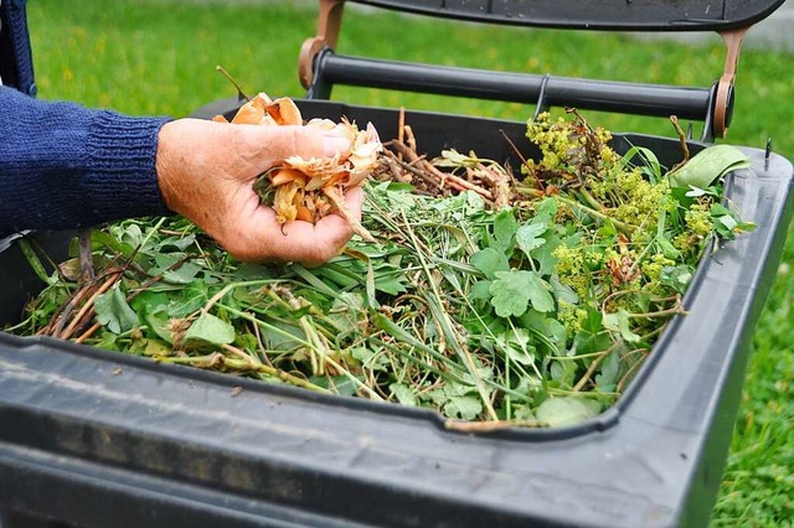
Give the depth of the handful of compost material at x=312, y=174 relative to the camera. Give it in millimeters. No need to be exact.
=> 924 mm.
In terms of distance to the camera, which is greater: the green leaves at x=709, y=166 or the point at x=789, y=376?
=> The point at x=789, y=376.
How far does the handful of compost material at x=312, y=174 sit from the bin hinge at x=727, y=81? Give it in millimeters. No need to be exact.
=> 459 mm.
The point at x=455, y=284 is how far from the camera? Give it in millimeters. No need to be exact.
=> 995 mm.
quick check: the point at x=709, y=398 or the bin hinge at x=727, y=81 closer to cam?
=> The point at x=709, y=398.
